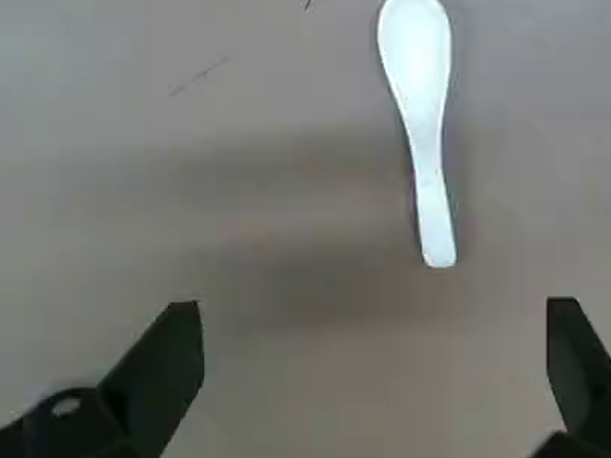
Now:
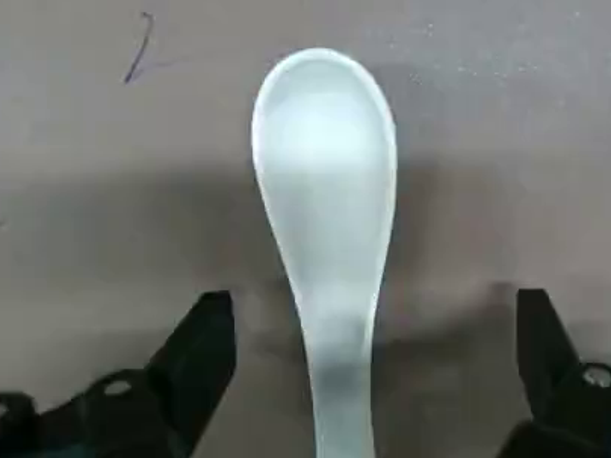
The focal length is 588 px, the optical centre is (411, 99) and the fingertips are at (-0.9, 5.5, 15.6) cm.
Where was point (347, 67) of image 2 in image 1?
out of view
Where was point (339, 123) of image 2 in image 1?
[423, 32]
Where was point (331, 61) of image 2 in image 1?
out of view
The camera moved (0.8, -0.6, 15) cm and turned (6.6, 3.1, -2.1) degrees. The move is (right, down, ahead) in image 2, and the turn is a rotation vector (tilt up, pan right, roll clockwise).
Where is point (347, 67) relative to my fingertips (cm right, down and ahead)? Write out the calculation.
In image 1: out of view, so can't triangulate
Estimated depth ~ 14.3 cm
Right of the camera = (x - centre x) * depth / focal length = (347 - 411) * 14.3 / 588 = -1.6 cm
Down from the camera = (y - centre y) * depth / focal length = (67 - 99) * 14.3 / 588 = -0.8 cm
From the fingertips = (right, down, depth) - fingertips = (-1.6, -0.8, 14.3) - (-0.9, 5.5, 15.6) = (-0.7, -6.3, -1.3) cm
Would closing now pinch that exact spot? no
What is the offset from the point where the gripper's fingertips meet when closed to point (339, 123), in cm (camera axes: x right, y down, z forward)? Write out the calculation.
In image 1: (423, 32)
Lens distortion: small
Corrected for the turn = (423, 32) rotated by (-6.6, -3.1, 2.1) degrees = (392, 100)
Disparity in x = 392 - 339 = 53 px
Pixels from centre = 392 - 411 = -19 px
Depth = (focal length * move right - pixels from centre * move ahead) / disparity = (588 * 0.8 - (-19) * 15) / 53 = (470.4 - (-285)) / 53 = 755.4 / 53 = 14.3 cm
Right of the camera = (x - centre x) * depth / focal length = (339 - 411) * 14.3 / 588 = -1.8 cm
Down from the camera = (y - centre y) * depth / focal length = (123 - 99) * 14.3 / 588 = 0.6 cm
From the fingertips = (right, down, depth) - fingertips = (-1.8, 0.6, 14.3) - (-0.9, 5.5, 15.6) = (-0.9, -4.9, -1.3) cm
Would closing now pinch that exact spot? no
